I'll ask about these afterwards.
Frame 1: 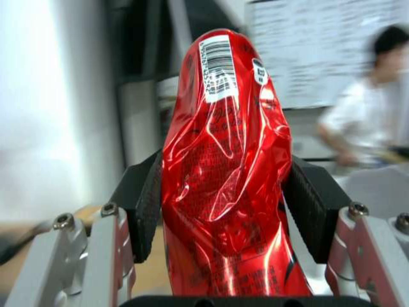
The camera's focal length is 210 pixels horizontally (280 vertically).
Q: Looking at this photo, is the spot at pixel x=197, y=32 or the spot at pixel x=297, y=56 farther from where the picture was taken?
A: The spot at pixel x=297, y=56
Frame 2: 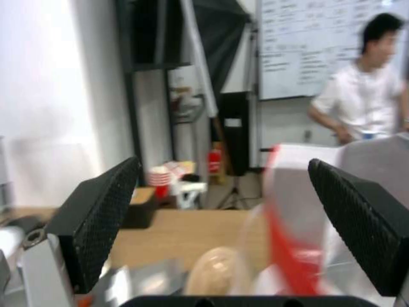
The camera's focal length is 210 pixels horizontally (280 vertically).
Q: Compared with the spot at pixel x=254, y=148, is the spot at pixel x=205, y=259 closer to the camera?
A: Yes
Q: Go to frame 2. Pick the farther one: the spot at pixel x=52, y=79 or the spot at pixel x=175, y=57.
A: The spot at pixel x=175, y=57
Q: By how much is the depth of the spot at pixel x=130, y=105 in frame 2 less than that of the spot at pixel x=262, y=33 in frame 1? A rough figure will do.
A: 144 cm
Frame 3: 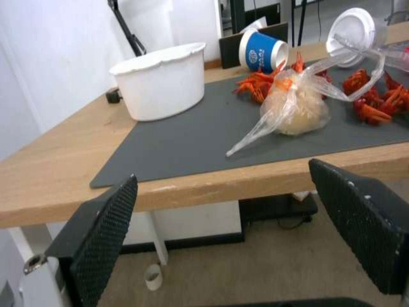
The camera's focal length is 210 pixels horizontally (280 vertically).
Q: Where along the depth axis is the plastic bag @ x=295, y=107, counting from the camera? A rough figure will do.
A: About 26 cm
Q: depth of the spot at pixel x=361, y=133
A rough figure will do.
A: About 26 cm
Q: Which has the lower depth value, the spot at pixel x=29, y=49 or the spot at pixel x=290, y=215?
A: The spot at pixel x=29, y=49
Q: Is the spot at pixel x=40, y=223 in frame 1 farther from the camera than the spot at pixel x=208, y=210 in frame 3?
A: No
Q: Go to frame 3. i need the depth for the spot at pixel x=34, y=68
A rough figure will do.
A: About 90 cm
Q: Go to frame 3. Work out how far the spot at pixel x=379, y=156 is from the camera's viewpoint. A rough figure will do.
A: About 22 cm
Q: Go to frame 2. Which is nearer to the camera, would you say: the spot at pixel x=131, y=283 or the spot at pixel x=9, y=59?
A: The spot at pixel x=131, y=283
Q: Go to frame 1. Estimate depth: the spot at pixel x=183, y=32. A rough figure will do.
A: About 106 cm
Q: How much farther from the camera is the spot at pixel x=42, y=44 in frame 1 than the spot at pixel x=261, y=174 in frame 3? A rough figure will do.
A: 41 cm
